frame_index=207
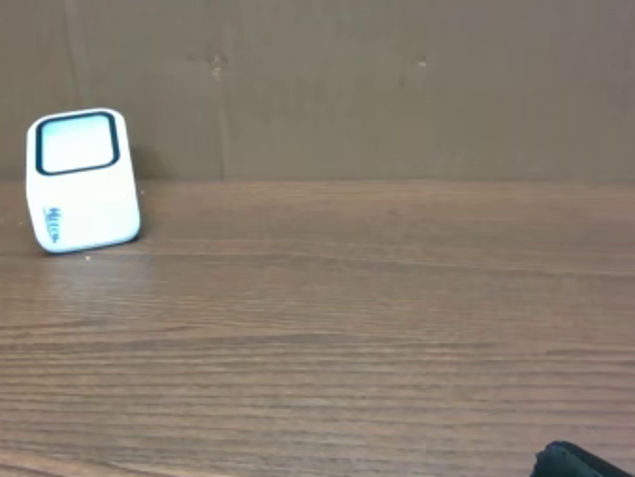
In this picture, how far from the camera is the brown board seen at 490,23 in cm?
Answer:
54.7
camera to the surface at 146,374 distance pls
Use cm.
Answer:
36.7
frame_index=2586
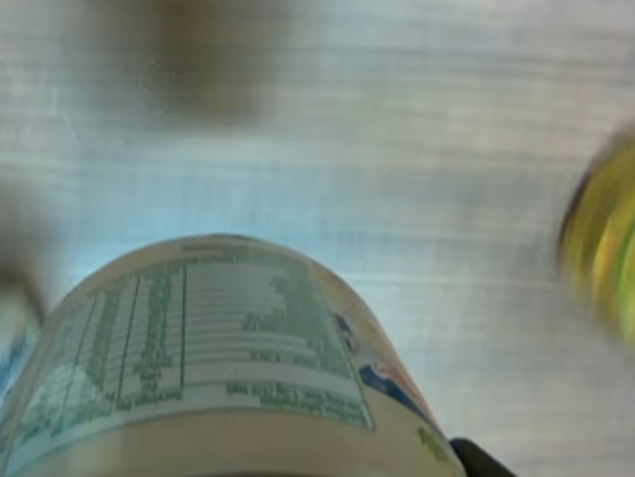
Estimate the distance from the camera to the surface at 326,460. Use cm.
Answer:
6.5
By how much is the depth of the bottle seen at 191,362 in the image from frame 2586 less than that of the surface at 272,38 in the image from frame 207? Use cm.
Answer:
49.5
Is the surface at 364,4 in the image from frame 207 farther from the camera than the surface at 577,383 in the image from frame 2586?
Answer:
Yep.
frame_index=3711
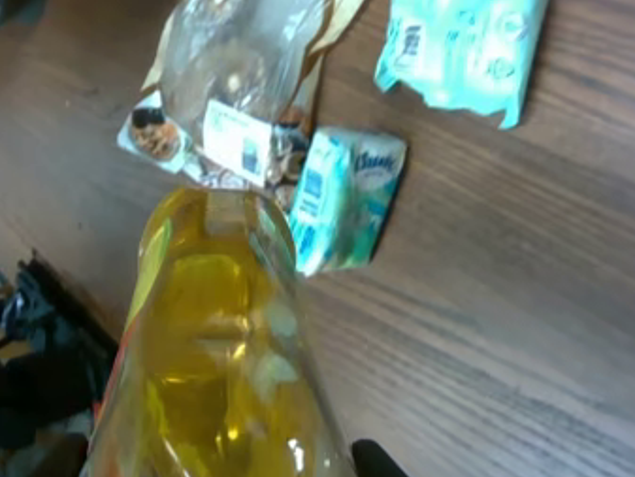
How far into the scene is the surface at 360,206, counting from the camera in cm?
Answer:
31.9
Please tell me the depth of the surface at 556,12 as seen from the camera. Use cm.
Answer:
28.1
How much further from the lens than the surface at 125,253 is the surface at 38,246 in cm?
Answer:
9.2
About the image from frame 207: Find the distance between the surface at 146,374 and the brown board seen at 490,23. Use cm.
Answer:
41.0
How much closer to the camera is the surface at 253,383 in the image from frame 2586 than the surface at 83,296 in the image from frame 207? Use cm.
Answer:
37.1
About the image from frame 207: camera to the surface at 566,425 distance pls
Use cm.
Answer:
33.4
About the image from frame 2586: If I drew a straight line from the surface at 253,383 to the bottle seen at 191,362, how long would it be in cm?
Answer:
0.8
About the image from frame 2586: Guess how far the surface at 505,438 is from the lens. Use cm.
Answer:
24.1
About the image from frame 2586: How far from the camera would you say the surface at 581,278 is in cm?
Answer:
19.4
